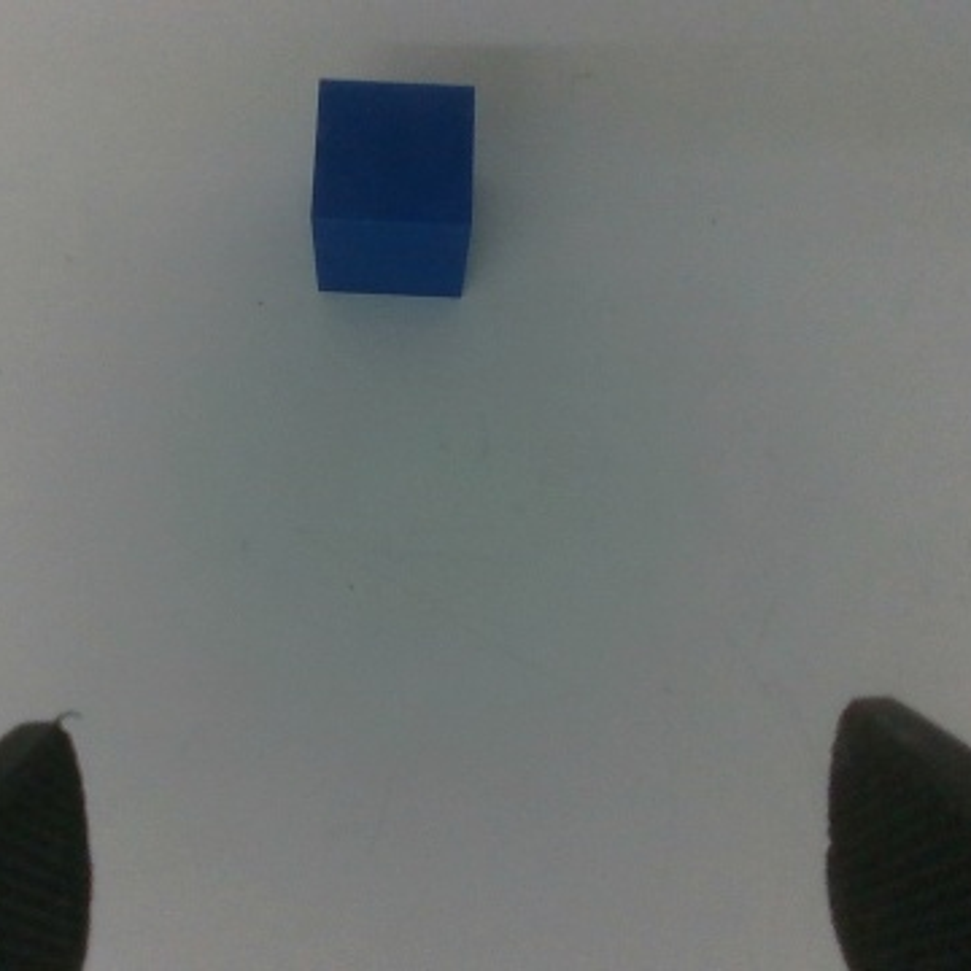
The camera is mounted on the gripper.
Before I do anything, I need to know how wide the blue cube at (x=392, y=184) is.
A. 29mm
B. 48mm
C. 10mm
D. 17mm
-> B.
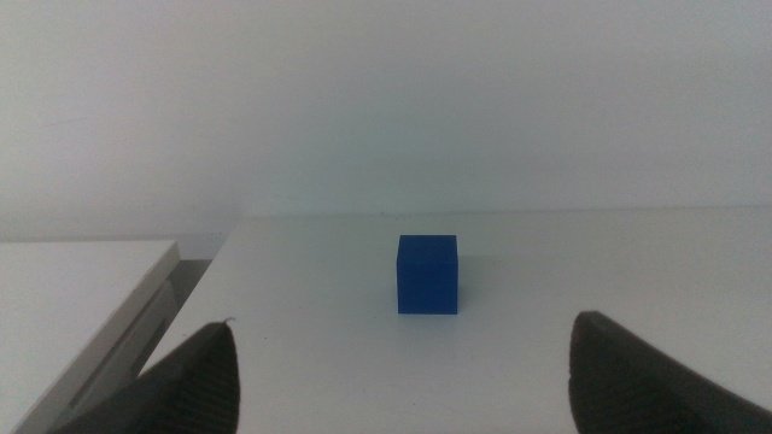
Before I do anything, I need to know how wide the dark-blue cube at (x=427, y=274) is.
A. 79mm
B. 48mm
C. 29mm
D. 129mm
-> B.
